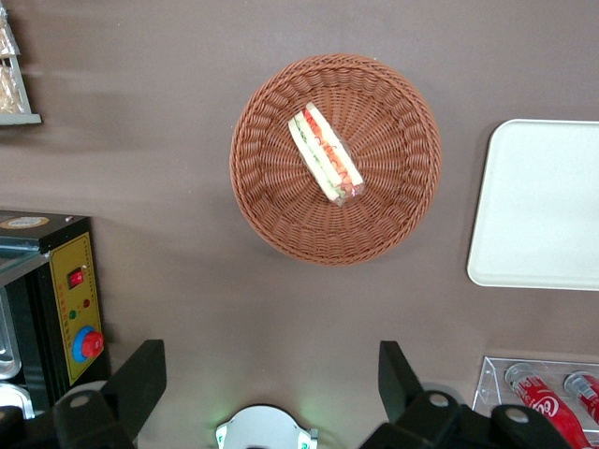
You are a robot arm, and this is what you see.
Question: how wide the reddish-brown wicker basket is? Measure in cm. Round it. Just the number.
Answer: 29

